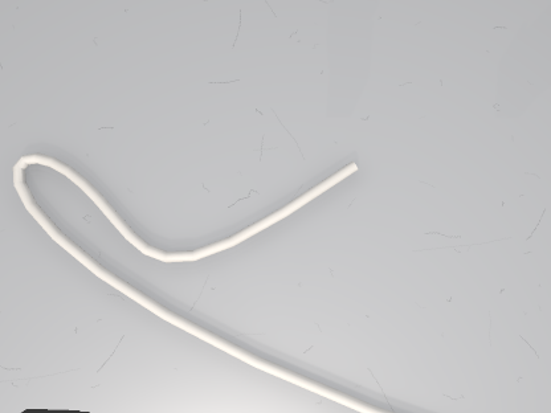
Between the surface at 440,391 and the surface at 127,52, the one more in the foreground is the surface at 440,391.
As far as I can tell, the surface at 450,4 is 334 millimeters from the camera.
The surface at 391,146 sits 316 millimeters from the camera.
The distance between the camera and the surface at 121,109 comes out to 335 millimeters.
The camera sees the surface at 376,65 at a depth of 328 millimeters.
